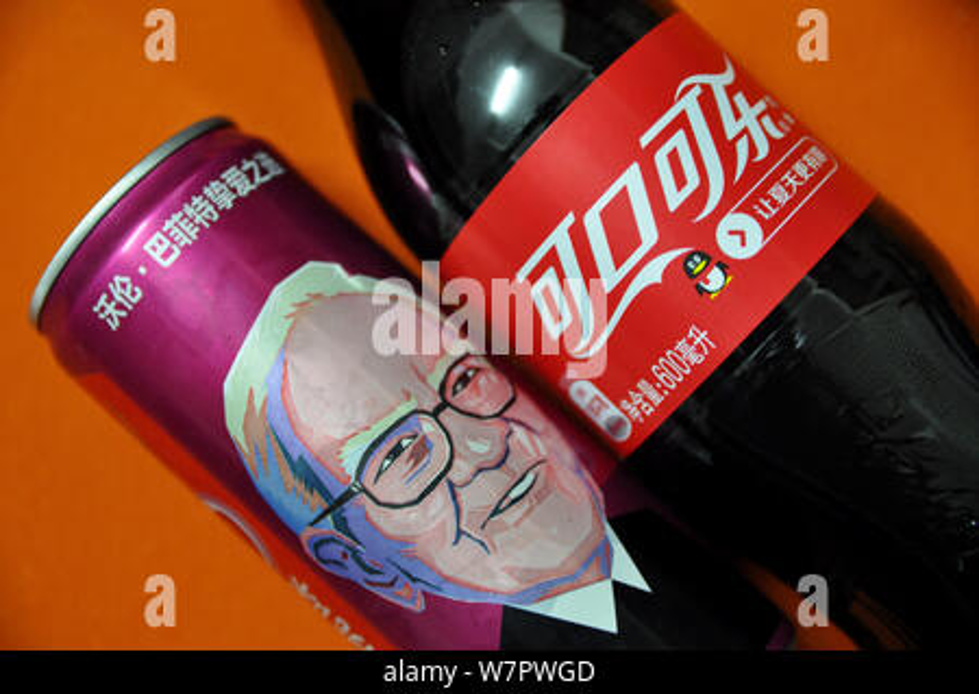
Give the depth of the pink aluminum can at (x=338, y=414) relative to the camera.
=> 19.9 cm
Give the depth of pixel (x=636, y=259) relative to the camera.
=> 19.8 cm
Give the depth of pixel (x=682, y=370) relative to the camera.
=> 19.8 cm
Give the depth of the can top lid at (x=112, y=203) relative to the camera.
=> 20.3 cm
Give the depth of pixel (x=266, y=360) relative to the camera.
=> 19.9 cm
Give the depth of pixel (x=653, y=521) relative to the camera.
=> 22.1 cm
